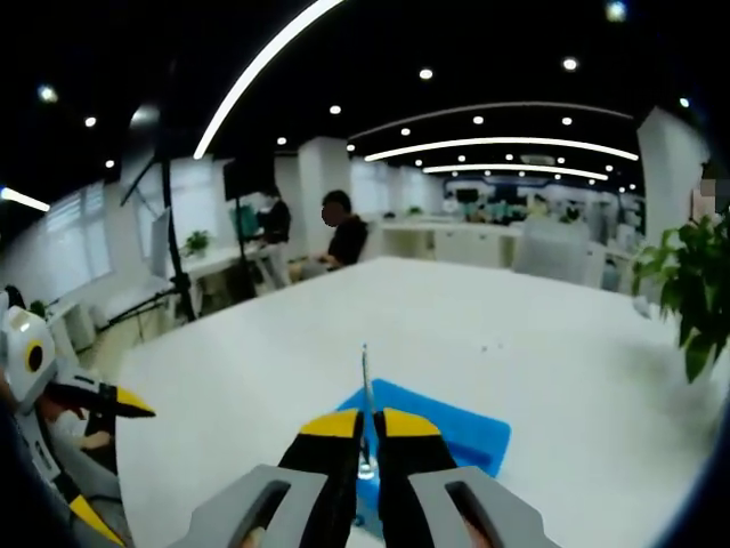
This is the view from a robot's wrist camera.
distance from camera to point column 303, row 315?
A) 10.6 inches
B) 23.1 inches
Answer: B)
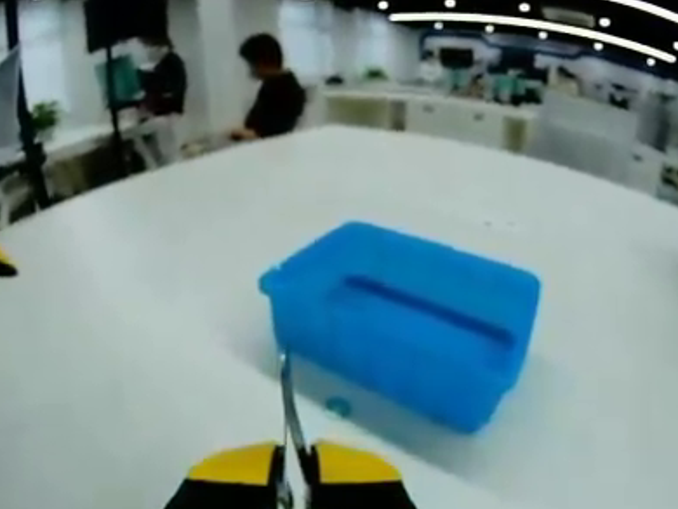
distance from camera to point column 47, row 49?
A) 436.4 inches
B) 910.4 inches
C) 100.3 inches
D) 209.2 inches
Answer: C)
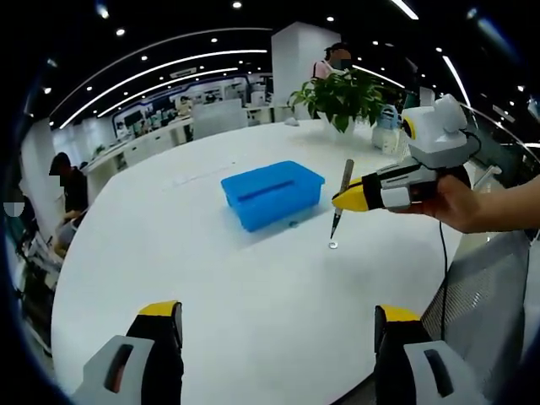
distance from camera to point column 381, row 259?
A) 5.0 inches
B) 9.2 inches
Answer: B)
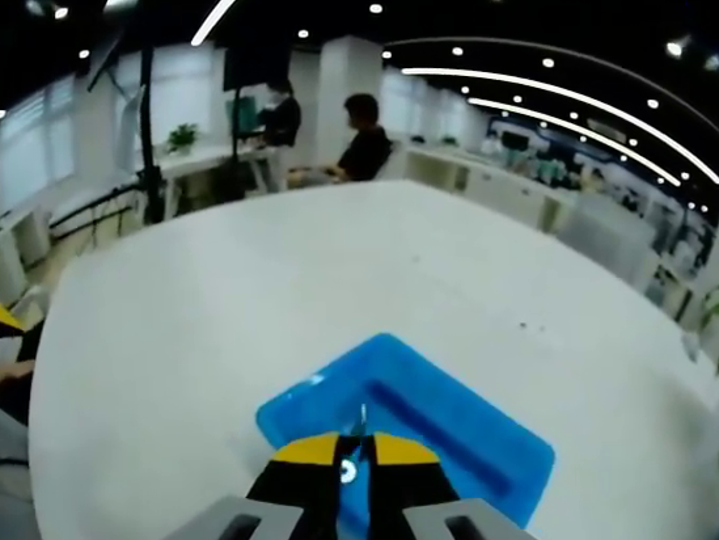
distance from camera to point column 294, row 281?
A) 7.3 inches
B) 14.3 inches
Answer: B)
